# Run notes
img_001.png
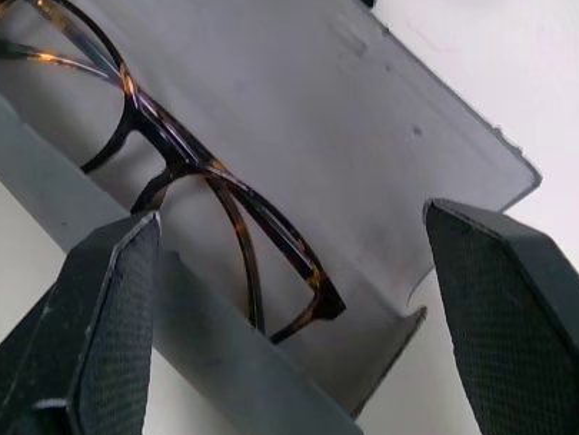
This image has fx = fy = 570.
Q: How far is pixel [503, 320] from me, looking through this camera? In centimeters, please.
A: 7.7 cm
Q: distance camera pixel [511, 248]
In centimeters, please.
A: 7.7 cm
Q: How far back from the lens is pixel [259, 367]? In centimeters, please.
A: 11.6 cm
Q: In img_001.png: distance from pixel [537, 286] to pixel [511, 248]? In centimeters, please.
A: 0.7 cm
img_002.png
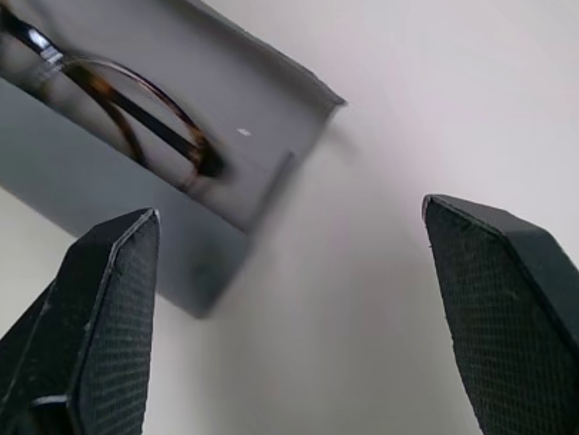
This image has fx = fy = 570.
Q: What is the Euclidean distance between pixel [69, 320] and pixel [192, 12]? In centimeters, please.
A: 16.6 cm
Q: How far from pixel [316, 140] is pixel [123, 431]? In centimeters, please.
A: 14.8 cm
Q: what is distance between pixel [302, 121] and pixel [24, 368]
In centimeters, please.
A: 16.0 cm
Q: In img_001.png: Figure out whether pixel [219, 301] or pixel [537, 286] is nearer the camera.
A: pixel [537, 286]
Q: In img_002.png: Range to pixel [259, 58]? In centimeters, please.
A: 21.0 cm
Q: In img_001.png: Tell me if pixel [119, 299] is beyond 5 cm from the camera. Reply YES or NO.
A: YES
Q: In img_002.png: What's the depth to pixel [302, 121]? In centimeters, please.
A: 20.7 cm
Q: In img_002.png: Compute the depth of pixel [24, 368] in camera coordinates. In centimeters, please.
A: 6.0 cm
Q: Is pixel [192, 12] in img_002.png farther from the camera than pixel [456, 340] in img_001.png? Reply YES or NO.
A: YES
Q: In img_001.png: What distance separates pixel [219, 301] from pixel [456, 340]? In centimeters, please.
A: 4.6 cm
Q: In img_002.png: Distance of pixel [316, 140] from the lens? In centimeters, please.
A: 20.6 cm
